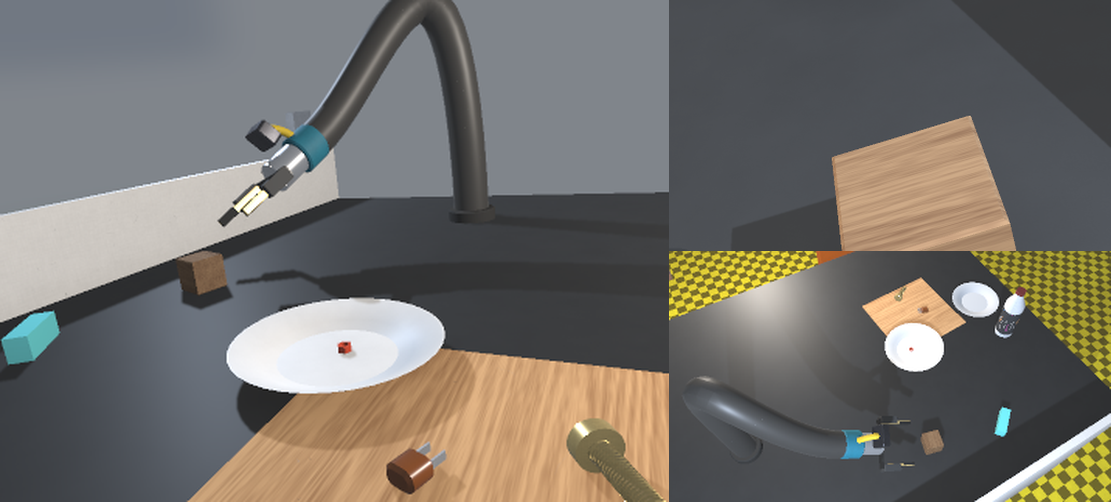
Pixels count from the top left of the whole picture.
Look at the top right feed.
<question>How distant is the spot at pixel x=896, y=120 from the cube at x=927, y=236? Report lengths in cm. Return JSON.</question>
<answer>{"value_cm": 12}</answer>
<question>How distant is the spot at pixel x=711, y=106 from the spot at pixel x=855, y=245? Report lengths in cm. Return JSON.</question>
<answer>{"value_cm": 19}</answer>
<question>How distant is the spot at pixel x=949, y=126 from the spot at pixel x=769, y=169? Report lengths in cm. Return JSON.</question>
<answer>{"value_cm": 12}</answer>
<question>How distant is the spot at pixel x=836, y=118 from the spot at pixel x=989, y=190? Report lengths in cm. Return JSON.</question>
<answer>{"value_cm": 14}</answer>
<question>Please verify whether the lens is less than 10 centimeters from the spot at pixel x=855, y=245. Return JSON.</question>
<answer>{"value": false}</answer>
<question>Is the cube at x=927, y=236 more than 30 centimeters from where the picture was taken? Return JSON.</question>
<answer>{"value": false}</answer>
